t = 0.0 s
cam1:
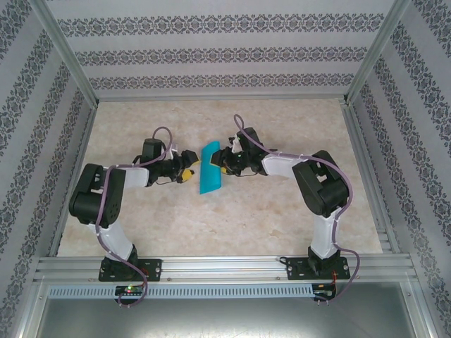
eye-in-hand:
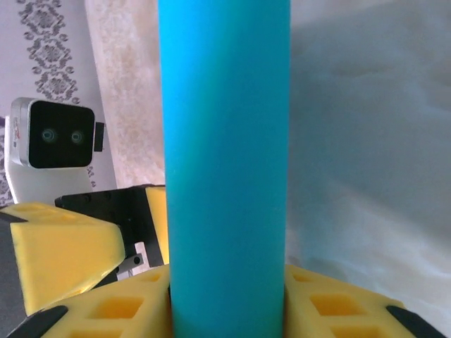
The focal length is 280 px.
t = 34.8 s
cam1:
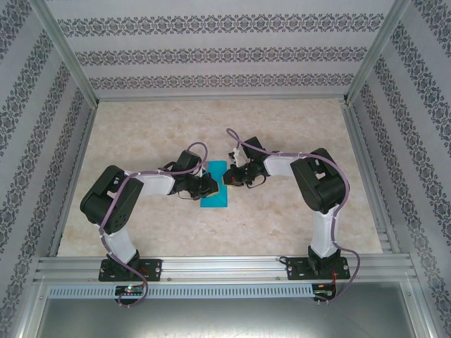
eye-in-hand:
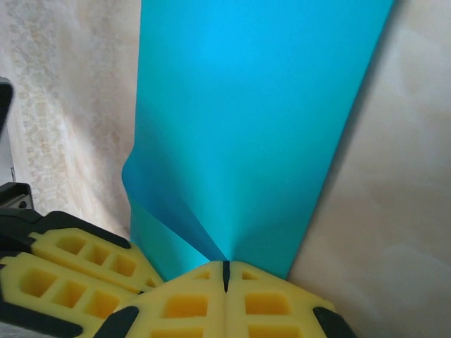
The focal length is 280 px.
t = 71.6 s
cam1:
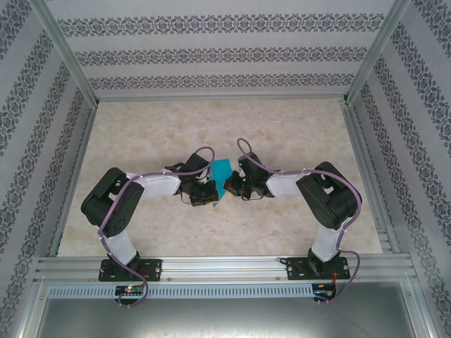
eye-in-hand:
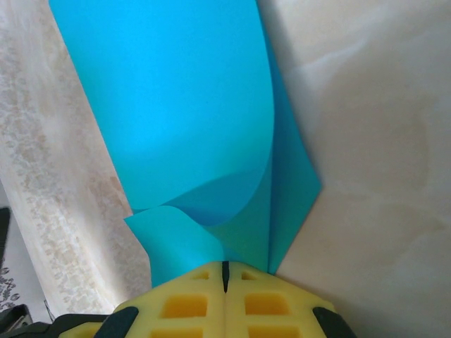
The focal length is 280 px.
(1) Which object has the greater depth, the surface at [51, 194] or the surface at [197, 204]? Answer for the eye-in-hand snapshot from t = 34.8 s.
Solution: From the camera's viewpoint, the farther of the surface at [51, 194] and the surface at [197, 204] is the surface at [51, 194].
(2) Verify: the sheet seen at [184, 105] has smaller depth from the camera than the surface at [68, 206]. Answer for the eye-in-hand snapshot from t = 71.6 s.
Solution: Yes
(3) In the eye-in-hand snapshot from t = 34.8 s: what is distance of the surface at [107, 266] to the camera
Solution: The picture puts the surface at [107, 266] at a depth of 114 millimeters.
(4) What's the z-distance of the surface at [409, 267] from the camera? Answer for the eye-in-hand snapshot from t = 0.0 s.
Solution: By my estimate, the surface at [409, 267] is 105 millimeters from the camera.
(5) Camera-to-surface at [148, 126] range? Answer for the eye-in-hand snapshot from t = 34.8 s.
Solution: The distance from the camera to the surface at [148, 126] is 126 millimeters.
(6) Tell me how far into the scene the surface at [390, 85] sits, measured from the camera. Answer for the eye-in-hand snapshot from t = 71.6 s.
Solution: The depth of the surface at [390, 85] is 48 millimeters.
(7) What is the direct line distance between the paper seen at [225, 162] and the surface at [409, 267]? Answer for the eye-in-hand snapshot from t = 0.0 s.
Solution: The distance separating the paper seen at [225, 162] and the surface at [409, 267] is roughly 96 millimeters.
